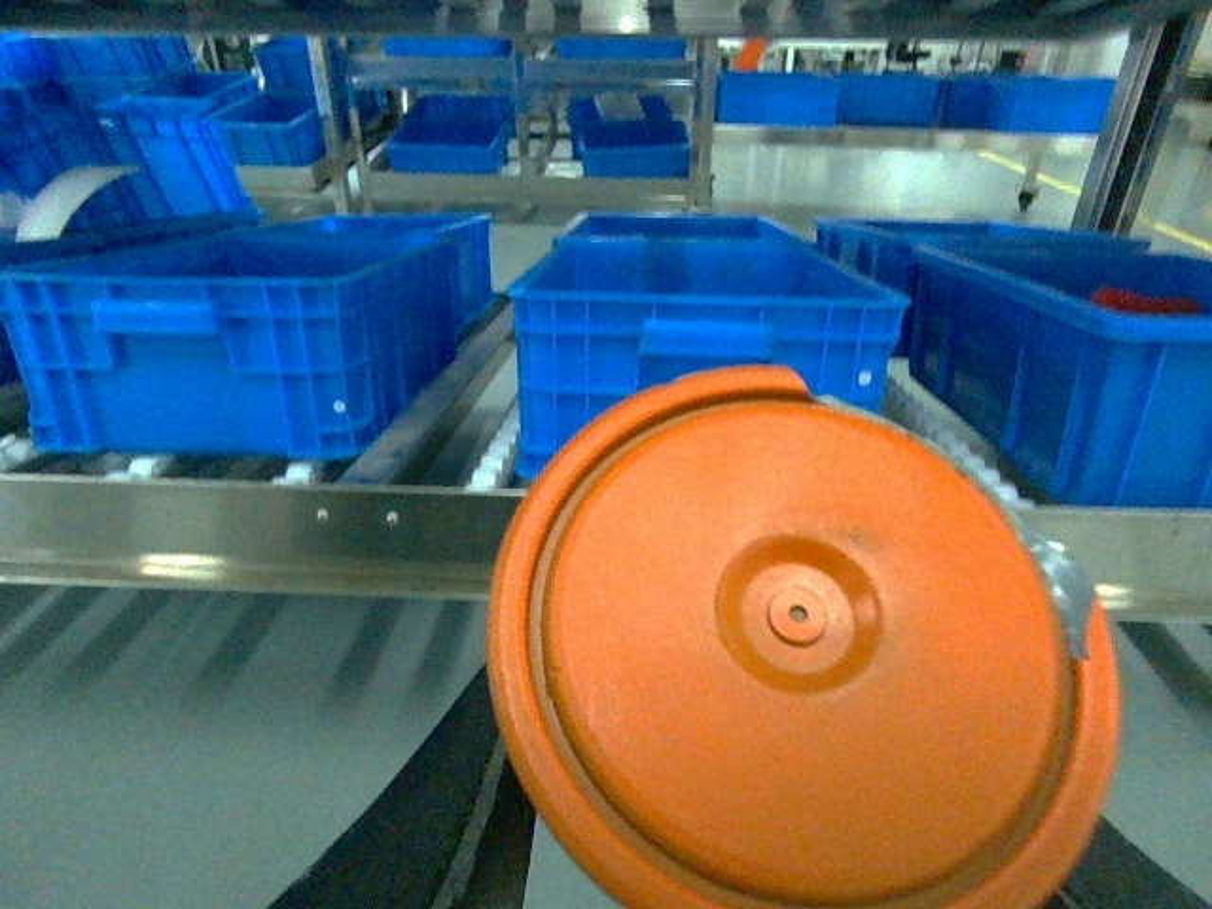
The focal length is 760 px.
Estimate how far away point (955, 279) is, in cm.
85.0
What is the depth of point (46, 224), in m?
0.941
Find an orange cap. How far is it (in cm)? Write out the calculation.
Location: (716, 572)
Edge pixels: (489, 635), (1108, 640)
Span in the image = sqrt((1108 - 489)**2 + (640 - 635)**2) = 619 px
Actual span ~ 5.5 cm
Distance from the camera = focal length * actual span / span in the image = 760 * 5.5 / 619 = 6.8 cm
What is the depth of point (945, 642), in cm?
6.6
